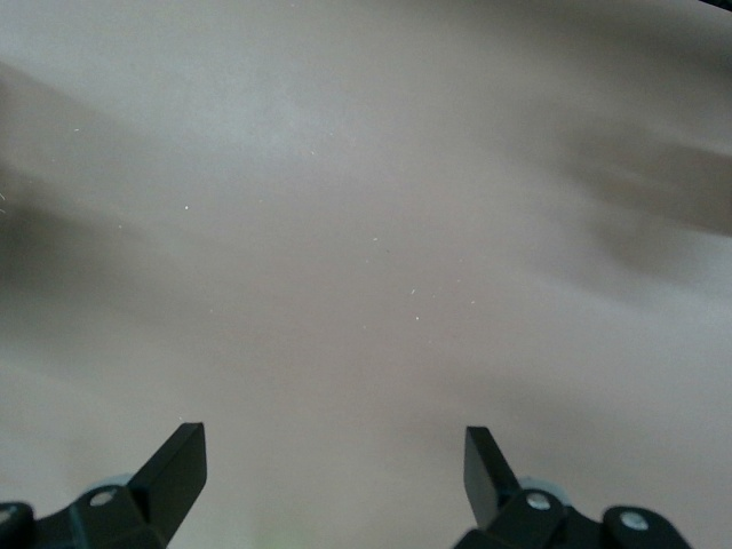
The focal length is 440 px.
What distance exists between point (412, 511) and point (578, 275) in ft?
1.338

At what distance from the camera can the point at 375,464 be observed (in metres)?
0.634

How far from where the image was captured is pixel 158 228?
617 mm

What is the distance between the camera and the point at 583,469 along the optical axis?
609 mm

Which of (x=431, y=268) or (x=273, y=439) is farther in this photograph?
(x=273, y=439)

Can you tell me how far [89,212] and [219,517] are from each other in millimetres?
489

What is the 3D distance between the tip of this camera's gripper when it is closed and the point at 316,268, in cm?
45.1

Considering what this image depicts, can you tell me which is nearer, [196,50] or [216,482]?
[196,50]

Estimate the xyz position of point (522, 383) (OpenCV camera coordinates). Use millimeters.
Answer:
(209, 147, 602)

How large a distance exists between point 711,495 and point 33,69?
1.097 metres

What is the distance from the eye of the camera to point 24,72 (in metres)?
0.606

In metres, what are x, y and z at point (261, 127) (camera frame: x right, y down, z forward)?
(-0.143, -0.198, 0.588)

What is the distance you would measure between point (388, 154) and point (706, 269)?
17.12 inches

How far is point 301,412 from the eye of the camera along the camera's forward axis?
2.078 ft

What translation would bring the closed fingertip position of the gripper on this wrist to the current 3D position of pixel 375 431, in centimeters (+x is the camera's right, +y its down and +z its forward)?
(2.1, 16.1, 46.4)

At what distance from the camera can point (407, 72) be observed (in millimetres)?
564

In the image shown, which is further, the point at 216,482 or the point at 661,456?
the point at 216,482

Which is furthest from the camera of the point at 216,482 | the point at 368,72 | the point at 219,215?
the point at 216,482

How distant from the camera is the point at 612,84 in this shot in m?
0.544

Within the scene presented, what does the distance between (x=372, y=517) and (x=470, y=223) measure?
44.7cm

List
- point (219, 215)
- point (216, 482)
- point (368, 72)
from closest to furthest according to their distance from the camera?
1. point (368, 72)
2. point (219, 215)
3. point (216, 482)

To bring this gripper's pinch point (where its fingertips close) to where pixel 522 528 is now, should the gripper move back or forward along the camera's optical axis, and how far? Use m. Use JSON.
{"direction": "back", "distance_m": 0.067}

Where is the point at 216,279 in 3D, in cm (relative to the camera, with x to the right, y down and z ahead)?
(-21.3, 0.5, 61.9)

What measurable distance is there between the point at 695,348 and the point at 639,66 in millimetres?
367

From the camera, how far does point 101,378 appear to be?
0.653m

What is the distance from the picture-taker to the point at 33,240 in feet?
2.082

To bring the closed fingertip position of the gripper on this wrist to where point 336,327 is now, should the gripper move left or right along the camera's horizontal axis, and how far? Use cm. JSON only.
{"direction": "left", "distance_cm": 3.3}
